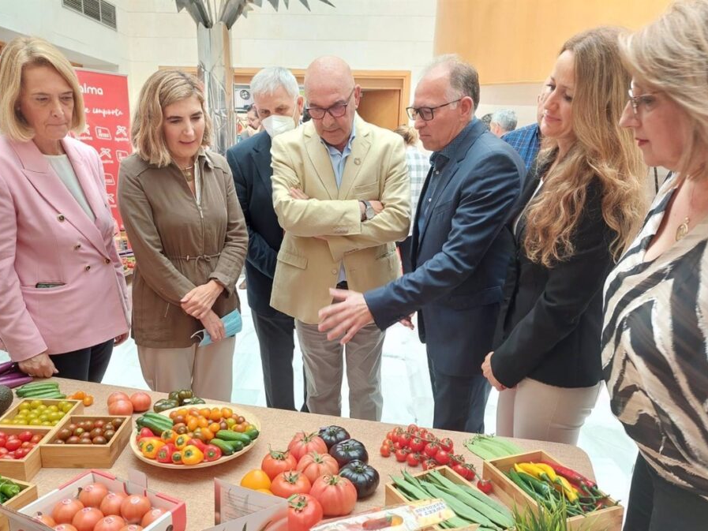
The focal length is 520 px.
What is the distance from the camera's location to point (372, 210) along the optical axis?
2.09 metres

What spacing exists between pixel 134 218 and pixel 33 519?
1172 millimetres

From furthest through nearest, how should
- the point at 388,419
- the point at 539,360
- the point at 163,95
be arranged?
the point at 388,419
the point at 163,95
the point at 539,360

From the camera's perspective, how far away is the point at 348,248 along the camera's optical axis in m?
2.10

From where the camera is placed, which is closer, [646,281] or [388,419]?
[646,281]

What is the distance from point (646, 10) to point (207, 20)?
3645 millimetres

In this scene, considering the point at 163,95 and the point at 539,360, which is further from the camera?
the point at 163,95

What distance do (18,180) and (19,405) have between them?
74cm

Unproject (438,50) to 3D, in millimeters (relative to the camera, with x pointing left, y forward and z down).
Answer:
(-1083, 6762, -2763)

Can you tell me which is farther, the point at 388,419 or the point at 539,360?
the point at 388,419

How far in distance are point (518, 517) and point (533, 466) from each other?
247 mm

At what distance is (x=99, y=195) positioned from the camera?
6.60 ft

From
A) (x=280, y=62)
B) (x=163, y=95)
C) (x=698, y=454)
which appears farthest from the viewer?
(x=280, y=62)

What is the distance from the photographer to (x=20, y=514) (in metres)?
1.01

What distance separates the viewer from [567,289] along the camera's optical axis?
4.81 feet

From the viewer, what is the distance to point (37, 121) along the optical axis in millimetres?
1794

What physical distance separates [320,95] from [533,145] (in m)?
1.27

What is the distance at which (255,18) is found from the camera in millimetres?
7636

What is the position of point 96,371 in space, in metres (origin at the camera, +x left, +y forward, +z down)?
(1.04, 2.08, 0.43)

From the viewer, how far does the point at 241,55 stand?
7.76m

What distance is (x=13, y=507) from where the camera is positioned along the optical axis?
3.88 ft

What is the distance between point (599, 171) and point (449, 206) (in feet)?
1.74

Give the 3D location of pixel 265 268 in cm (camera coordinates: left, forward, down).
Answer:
(43, 251, 2)
